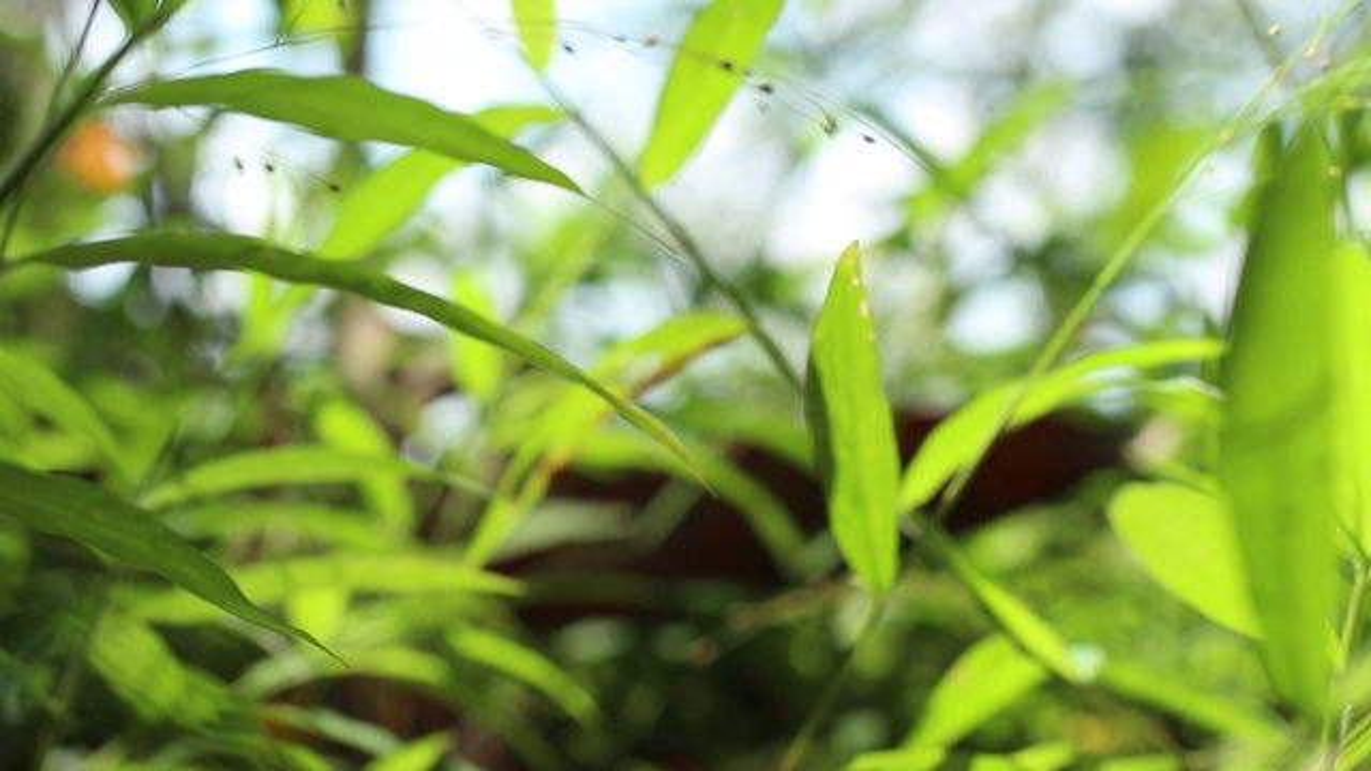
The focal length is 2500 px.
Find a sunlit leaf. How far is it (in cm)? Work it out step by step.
Position in the image: (337, 279)
Edge pixels: (22, 260), (684, 446)
Apparent size = √((684 - 22)² + (446 - 260)²) = 688 px
Actual size ≈ 10.2 cm
Distance = focal length · actual size / apparent size = 2500 · 10.2 / 688 = 37.1 cm
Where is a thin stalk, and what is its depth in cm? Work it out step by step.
Position in the image: (686, 245)
Edge pixels: (545, 80), (802, 392)
Apparent size = √((802 - 545)² + (392 - 80)²) = 404 px
Actual size ≈ 7.2 cm
Distance = focal length · actual size / apparent size = 2500 · 7.2 / 404 = 44.6 cm
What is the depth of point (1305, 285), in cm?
33.4
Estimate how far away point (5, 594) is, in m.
0.571
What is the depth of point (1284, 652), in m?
0.350
